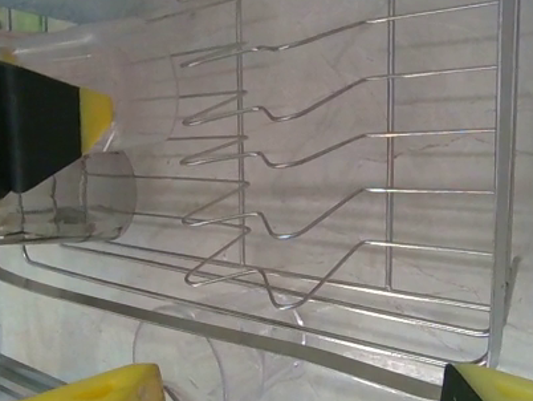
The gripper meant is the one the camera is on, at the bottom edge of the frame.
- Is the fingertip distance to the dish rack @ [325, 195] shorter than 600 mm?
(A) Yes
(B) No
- (A) Yes
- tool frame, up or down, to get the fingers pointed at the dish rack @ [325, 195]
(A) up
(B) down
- (B) down
